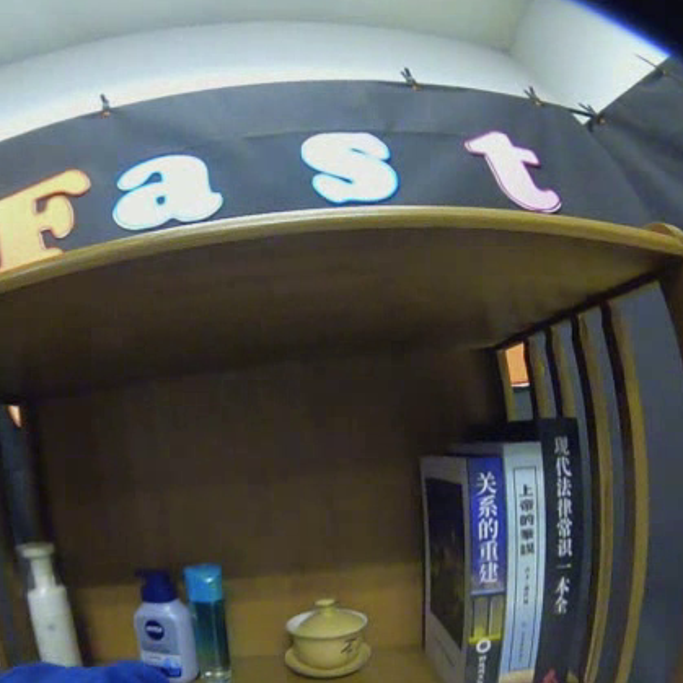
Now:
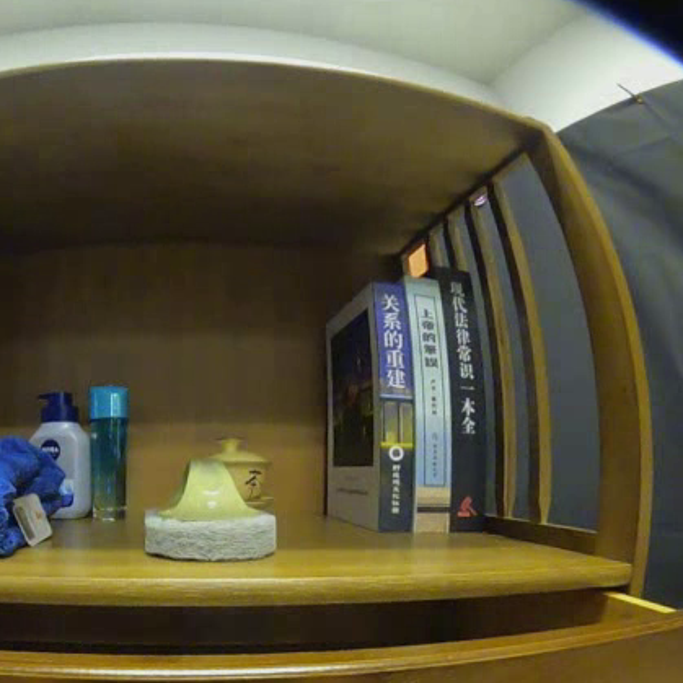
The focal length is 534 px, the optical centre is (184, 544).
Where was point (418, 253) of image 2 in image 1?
[516, 352]
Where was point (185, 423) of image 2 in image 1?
[280, 573]
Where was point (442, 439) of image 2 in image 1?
[531, 625]
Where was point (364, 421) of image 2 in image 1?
[457, 597]
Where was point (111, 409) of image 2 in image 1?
[208, 594]
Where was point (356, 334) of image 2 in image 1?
[450, 501]
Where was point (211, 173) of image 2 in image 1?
[271, 321]
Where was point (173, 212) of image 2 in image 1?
[239, 349]
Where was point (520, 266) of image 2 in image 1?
[627, 436]
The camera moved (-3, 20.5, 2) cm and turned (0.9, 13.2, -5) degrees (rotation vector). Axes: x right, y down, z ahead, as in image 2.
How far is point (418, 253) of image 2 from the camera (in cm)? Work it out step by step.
Match in image 1: (516, 352)
Lens distortion: too large to triangulate
Estimated depth ~ 50.7 cm
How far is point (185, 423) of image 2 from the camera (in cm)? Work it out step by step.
Match in image 1: (280, 573)
Lens distortion: too large to triangulate
Estimated depth ~ 59.1 cm
